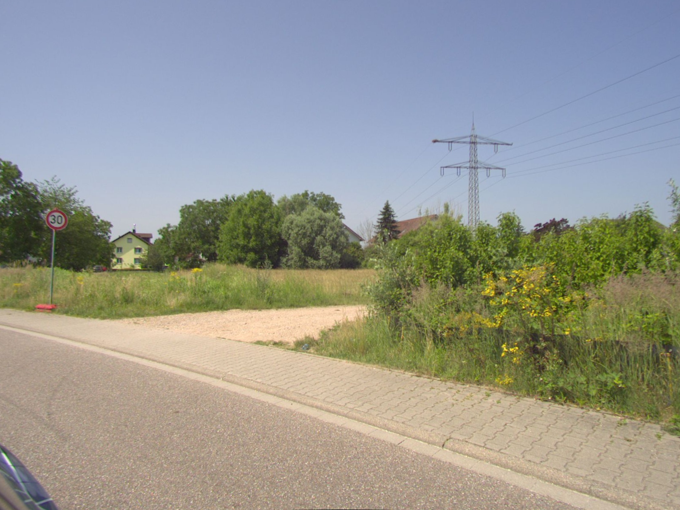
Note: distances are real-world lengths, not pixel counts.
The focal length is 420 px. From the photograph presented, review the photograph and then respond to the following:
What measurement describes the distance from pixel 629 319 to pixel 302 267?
2047 inches

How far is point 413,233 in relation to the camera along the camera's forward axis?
74.3 m

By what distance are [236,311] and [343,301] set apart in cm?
492

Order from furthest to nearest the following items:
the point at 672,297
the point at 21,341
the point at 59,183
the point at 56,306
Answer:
the point at 59,183 > the point at 56,306 > the point at 21,341 > the point at 672,297

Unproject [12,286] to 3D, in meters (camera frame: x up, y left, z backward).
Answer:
(-1.10, 11.78, -15.40)

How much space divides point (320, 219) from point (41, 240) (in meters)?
43.5

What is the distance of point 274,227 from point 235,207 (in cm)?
604

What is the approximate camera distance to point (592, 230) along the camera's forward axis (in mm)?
6308

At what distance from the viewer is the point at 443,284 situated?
6.71 meters

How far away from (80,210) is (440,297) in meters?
81.6

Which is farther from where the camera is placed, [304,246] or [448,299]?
[304,246]

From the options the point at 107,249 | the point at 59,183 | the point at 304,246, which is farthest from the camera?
the point at 107,249

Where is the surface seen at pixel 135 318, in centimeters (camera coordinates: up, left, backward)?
(-152, 499, -1044)

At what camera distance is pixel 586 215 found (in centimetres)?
619

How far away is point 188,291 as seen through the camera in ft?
41.7

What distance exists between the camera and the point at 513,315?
216 inches

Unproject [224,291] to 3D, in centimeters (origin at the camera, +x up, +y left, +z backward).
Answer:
(-109, 358, -1320)

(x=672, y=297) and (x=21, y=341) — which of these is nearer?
(x=672, y=297)

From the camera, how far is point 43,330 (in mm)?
9340

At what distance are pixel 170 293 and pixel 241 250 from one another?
4223 centimetres

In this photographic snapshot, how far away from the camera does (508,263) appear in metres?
6.25

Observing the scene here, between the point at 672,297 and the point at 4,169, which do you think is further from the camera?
the point at 4,169

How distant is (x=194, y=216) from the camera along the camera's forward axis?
208 feet
